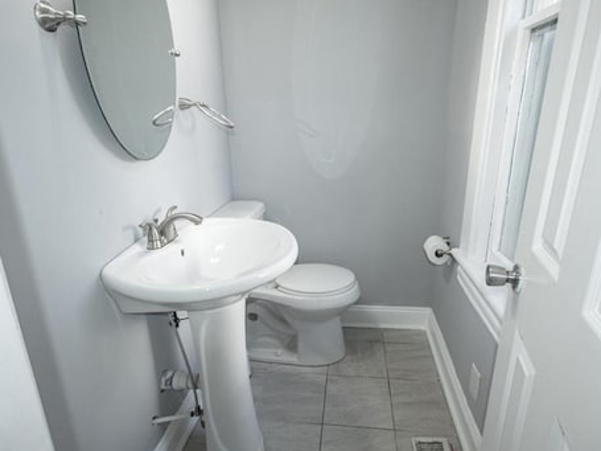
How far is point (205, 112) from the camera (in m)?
1.496
